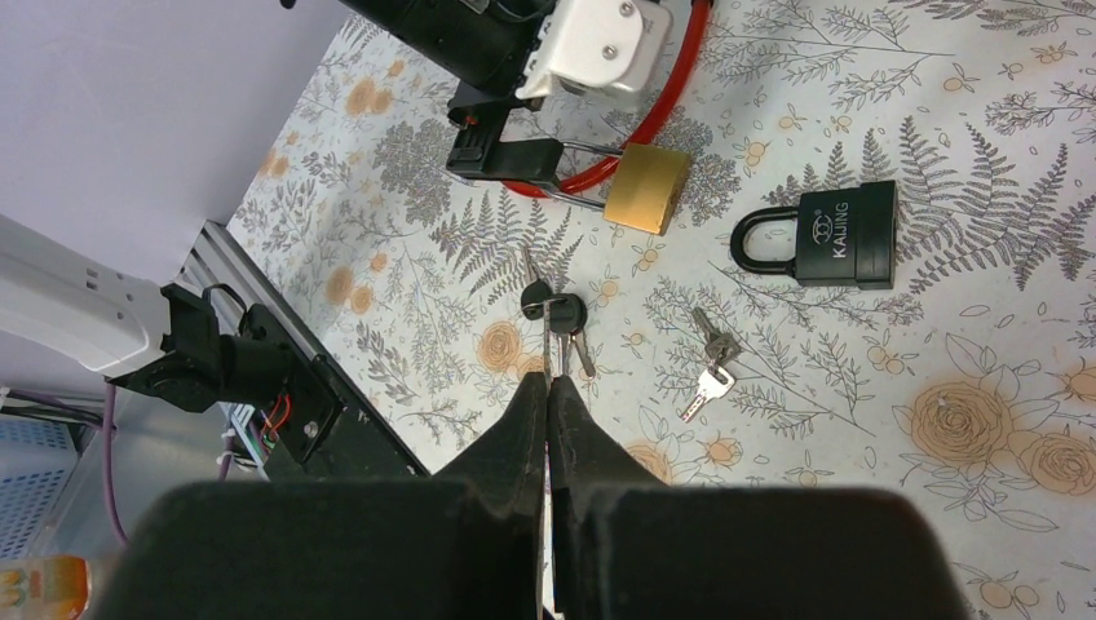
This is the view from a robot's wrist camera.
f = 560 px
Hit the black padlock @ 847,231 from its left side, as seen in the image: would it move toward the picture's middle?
no
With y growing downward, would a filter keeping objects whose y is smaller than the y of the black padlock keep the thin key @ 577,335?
no
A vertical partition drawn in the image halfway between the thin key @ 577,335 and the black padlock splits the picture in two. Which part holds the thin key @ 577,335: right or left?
left
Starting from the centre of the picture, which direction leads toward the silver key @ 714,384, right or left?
right
